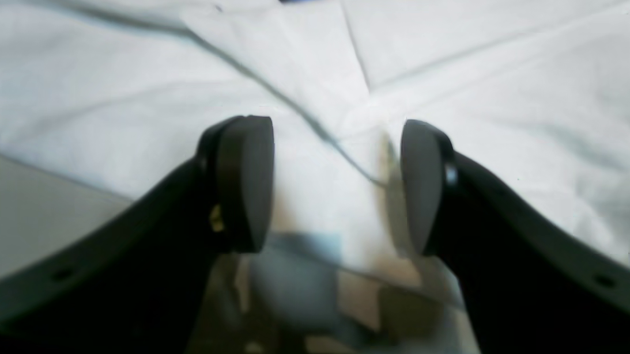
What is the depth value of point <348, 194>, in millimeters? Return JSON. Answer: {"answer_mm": 133}
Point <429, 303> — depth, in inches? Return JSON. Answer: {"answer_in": 5.0}
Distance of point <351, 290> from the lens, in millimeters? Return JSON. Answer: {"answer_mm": 130}
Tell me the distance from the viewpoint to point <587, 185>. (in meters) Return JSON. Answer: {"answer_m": 0.127}
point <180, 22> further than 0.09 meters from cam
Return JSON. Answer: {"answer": true}
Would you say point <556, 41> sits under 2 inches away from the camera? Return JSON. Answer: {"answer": false}
